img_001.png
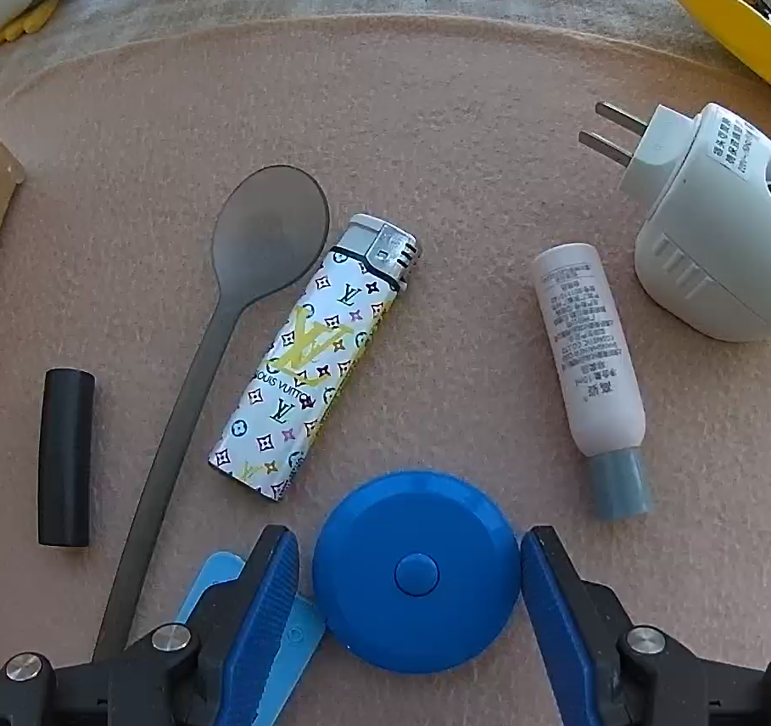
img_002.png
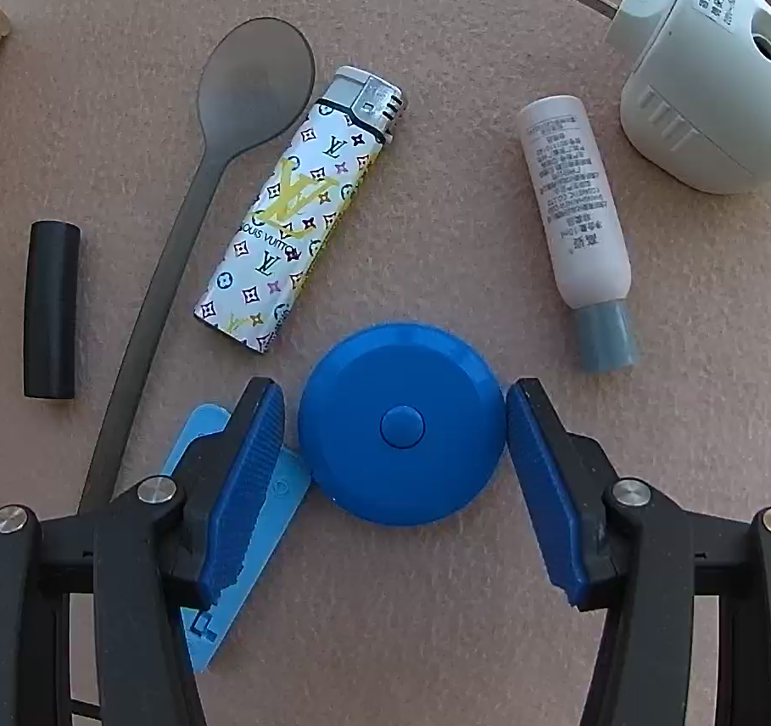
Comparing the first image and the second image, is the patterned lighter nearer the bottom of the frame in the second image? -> no
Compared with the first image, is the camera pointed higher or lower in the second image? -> lower
